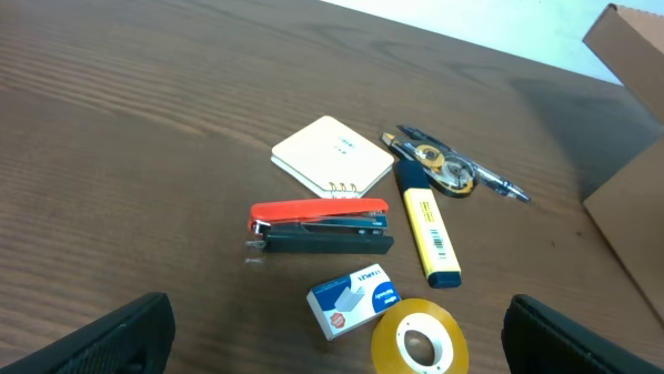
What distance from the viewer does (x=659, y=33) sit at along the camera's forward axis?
1.161 ft

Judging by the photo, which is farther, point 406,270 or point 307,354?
point 406,270

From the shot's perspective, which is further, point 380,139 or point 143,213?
point 380,139

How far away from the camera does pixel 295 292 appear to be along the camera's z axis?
0.232 metres

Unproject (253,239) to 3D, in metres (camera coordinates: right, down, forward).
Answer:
(-0.054, 0.036, 0.252)

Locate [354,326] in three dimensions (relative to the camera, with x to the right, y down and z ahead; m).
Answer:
(0.014, 0.083, 0.214)

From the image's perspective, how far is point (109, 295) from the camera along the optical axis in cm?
20.6

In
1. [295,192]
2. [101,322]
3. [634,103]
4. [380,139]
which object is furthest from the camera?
[634,103]

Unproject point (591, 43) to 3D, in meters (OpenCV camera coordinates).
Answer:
(0.260, -0.143, 0.354)

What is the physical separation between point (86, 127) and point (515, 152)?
41.3 centimetres

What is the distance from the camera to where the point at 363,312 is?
0.718 ft

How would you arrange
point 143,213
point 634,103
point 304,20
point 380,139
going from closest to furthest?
point 143,213, point 380,139, point 304,20, point 634,103

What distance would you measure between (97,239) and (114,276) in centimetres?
3.0

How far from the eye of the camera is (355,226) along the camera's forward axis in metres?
0.255

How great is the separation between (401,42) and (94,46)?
37.6 centimetres

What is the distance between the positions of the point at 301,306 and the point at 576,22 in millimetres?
603

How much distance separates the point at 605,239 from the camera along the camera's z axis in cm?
33.4

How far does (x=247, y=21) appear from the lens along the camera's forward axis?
1.490 ft

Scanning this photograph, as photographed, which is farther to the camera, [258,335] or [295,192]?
[295,192]

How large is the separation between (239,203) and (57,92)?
188 millimetres

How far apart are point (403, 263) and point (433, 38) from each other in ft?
1.376

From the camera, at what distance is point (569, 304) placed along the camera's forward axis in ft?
0.902

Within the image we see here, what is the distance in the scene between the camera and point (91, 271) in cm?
21.3
